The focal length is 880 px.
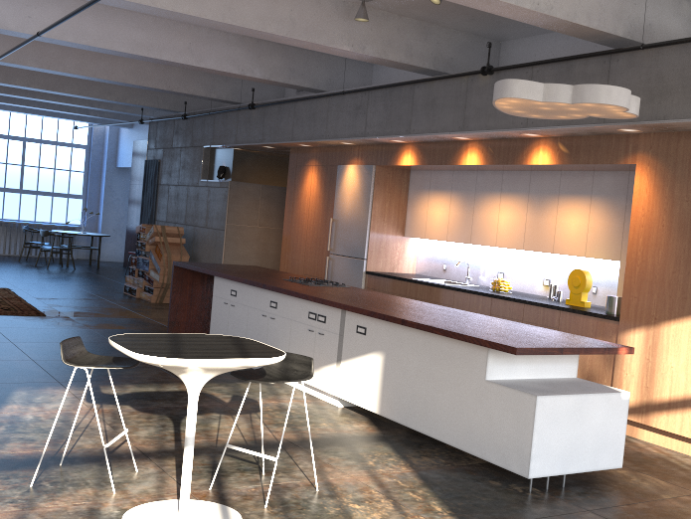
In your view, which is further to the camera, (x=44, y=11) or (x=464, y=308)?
(x=44, y=11)

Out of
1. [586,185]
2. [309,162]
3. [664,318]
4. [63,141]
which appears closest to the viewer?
[664,318]

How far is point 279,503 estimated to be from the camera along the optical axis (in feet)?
17.0

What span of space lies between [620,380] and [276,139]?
698 centimetres

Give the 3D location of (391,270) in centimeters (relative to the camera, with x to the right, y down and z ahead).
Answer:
(62, 15, 1183)

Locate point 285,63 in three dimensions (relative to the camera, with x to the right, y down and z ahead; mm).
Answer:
(-804, -2677, 12175)

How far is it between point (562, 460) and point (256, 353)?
2405 mm

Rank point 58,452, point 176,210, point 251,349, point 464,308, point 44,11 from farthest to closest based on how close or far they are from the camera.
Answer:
1. point 176,210
2. point 44,11
3. point 464,308
4. point 58,452
5. point 251,349

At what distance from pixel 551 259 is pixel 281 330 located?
3125 millimetres

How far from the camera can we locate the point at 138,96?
17.0 metres

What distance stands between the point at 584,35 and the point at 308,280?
12.7 feet

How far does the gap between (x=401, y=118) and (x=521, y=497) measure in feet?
18.4

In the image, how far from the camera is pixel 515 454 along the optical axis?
5805 mm

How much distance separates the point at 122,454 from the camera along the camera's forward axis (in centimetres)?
598

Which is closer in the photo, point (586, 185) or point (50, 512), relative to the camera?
point (50, 512)

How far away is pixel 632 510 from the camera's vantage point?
550 cm

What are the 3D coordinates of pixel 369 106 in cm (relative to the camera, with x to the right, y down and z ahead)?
(30, -187, 1086)

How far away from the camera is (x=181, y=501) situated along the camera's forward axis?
481cm

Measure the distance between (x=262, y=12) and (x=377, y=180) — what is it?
332cm

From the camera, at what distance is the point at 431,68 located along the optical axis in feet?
32.5

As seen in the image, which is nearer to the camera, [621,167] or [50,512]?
[50,512]

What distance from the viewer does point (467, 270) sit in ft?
35.5

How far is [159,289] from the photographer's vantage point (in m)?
15.1
